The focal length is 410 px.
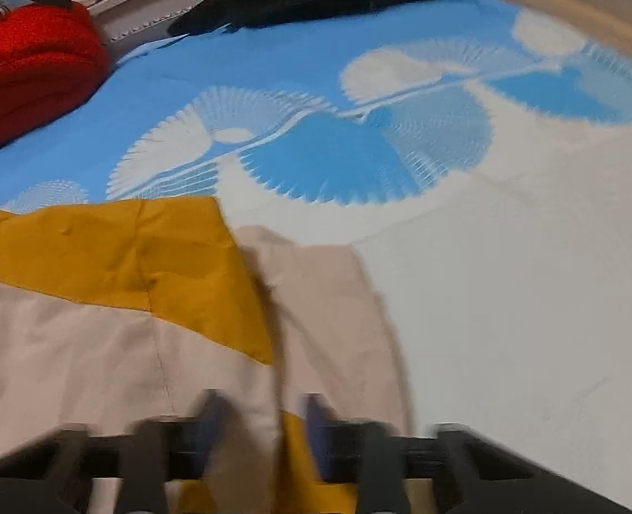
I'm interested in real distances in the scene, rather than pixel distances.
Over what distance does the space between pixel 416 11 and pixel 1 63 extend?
2.478 ft

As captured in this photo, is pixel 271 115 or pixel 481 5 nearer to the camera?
pixel 271 115

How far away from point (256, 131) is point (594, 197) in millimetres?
325

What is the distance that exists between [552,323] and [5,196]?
67.1 centimetres

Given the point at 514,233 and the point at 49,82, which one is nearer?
the point at 514,233

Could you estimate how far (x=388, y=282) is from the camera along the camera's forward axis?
10.00 inches

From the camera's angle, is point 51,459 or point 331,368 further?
point 331,368

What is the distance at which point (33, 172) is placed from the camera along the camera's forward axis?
513mm

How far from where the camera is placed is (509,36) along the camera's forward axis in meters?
0.520

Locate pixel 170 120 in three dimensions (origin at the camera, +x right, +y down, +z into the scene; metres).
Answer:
(-0.183, -0.181, 0.493)

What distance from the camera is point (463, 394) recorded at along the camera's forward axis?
196 mm

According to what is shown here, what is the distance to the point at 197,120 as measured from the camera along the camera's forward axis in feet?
1.546

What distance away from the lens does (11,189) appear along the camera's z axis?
501mm

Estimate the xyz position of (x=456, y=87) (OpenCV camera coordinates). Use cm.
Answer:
(15.9, -18.9, 41.7)

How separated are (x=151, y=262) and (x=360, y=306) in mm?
97

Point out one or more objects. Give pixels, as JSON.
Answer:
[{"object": "mustard panel", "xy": [122, 260]}]

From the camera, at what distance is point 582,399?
179mm

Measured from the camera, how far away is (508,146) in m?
0.330
